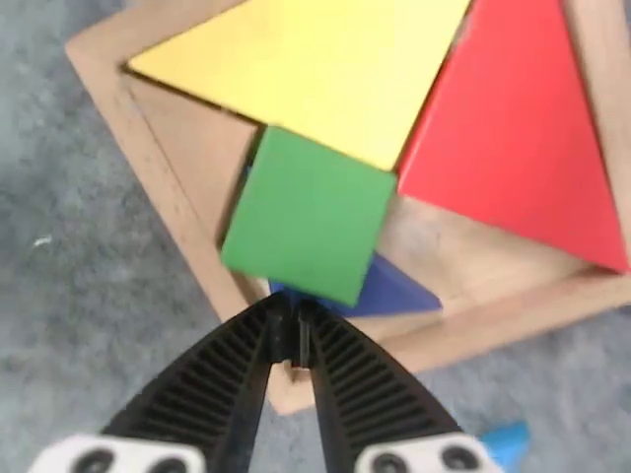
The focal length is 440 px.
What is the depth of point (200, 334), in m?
0.142
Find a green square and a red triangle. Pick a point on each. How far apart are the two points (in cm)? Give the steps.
Green square: pixel (306, 226), depth ~ 11.7 cm
Red triangle: pixel (503, 153), depth ~ 11.2 cm
Gap in the image plane ~ 5.3 cm
Depth gap = 11.7 - 11.2 = 0.5 cm
Distance = sqrt(gap in the image plane**2 + depth gap**2) = sqrt(5.3**2 + 0.5**2) = 5.3 cm
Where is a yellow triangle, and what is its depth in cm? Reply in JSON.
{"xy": [338, 73], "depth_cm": 10.5}
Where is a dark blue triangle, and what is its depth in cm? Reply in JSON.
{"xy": [390, 293], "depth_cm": 13.1}
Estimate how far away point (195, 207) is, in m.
0.118
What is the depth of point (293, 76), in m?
0.105
